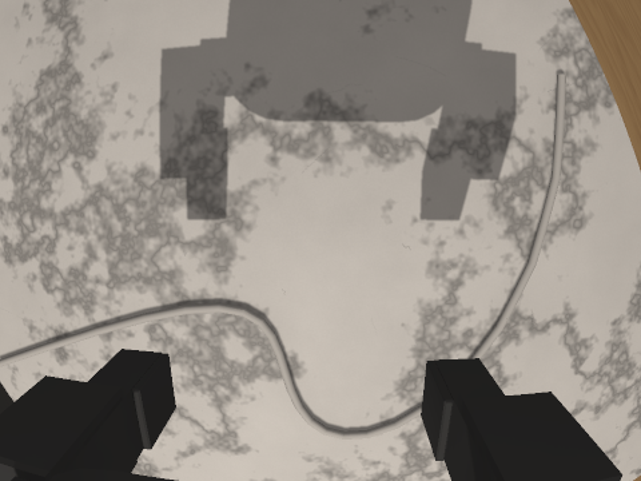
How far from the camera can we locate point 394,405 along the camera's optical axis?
0.679ft

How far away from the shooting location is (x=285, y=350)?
7.93 inches

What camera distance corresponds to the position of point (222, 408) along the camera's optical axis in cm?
20.9

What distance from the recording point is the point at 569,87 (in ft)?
0.572

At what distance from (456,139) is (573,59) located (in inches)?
2.89

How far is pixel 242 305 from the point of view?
19.7 cm

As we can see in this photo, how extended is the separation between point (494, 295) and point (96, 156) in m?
0.196

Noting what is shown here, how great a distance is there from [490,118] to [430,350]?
0.110m

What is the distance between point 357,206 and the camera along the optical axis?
0.187 m

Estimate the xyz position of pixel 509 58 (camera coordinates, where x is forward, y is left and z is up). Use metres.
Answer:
(0.173, -0.083, 0.081)

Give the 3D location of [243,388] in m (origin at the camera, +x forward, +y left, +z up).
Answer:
(0.206, 0.038, -0.072)

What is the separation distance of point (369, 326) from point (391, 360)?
21 mm

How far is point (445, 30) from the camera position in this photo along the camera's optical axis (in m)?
0.171

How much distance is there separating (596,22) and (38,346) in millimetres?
332

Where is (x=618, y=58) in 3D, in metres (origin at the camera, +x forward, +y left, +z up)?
(0.170, -0.146, 0.090)

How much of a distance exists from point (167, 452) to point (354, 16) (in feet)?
0.780

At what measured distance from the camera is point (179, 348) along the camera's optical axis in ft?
0.663

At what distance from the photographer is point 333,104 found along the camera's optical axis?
17.9 centimetres
